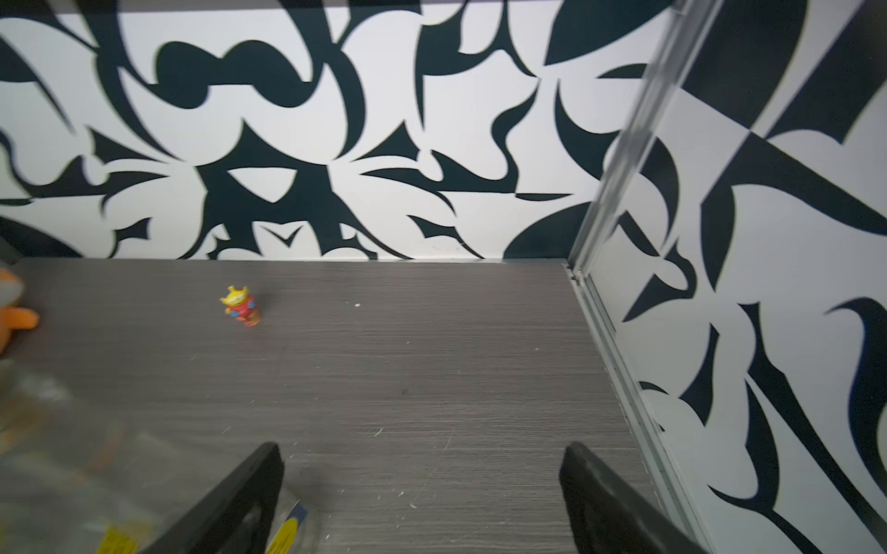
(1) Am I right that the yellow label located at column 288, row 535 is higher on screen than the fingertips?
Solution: No.
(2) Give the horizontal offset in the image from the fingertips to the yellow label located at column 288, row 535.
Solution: Around 115 mm to the left.
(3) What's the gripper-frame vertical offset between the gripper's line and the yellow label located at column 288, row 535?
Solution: A correction of 202 mm down.
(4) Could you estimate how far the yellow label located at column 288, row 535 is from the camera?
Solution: The yellow label located at column 288, row 535 sits about 255 mm away.
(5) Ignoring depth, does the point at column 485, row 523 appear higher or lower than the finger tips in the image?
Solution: In the image, the point at column 485, row 523 appears lower than the finger tips.
